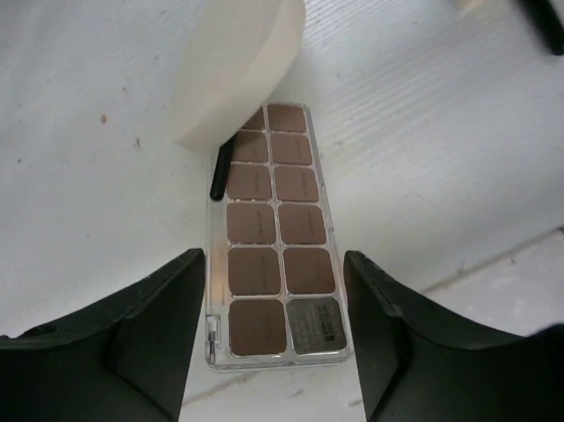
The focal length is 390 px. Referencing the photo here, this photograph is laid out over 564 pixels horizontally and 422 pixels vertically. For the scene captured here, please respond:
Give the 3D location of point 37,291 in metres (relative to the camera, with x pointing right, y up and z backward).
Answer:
(-0.183, -0.060, -0.298)

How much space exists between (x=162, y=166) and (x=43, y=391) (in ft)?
0.73

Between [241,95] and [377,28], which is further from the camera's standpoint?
[377,28]

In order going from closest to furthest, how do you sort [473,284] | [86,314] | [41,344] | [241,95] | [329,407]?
[41,344]
[86,314]
[241,95]
[473,284]
[329,407]

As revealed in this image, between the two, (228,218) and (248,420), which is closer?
(228,218)

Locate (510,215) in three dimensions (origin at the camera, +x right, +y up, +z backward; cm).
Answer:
(14.6, -0.3, -24.4)

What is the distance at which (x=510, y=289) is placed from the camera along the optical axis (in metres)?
0.25

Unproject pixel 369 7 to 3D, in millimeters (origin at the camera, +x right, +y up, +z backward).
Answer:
(51, 119, -227)

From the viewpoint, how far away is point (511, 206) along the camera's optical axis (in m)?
0.24

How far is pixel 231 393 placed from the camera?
29.7 centimetres

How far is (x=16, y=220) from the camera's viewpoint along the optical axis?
0.940ft

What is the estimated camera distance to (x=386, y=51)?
23.1cm

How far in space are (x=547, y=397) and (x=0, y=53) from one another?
0.33 meters

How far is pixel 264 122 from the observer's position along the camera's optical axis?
0.19 meters

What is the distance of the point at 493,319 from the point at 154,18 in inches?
11.55

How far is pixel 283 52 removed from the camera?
0.16 meters

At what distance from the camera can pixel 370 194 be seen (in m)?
0.25

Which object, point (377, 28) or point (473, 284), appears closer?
point (377, 28)

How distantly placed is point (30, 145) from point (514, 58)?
1.031ft

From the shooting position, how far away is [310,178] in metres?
0.18

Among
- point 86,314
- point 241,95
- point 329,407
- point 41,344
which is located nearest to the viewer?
point 41,344

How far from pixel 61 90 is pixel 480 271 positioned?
30.0 cm

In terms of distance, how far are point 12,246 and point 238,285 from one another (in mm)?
233
